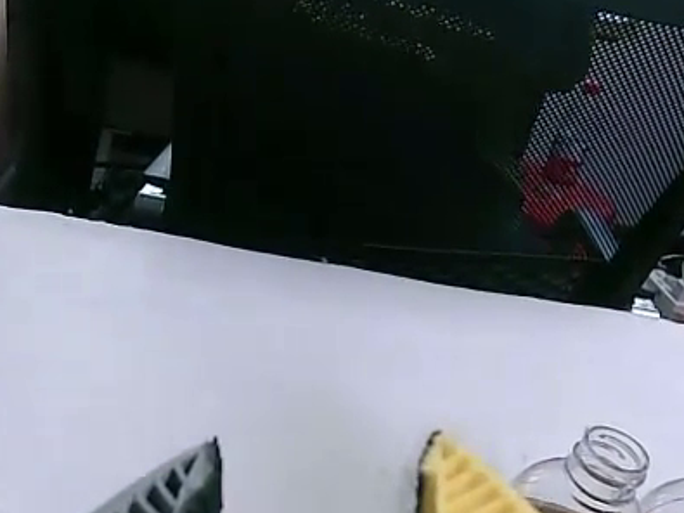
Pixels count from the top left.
**Please tell me the depth of the spot at pixel [108, 370] as seen from the camera.
[A] 13.2 cm
[B] 22.0 cm
[C] 36.8 cm
[D] 7.9 cm**
[C]

**delta depth the spot at pixel [672, 408] vs the spot at pixel [59, 425]?
[A] 24.1 cm
[B] 52.6 cm
[C] 11.1 cm**
[C]

**please estimate depth for the spot at pixel [68, 305]
[A] 19.2 cm
[B] 40.5 cm**
[B]

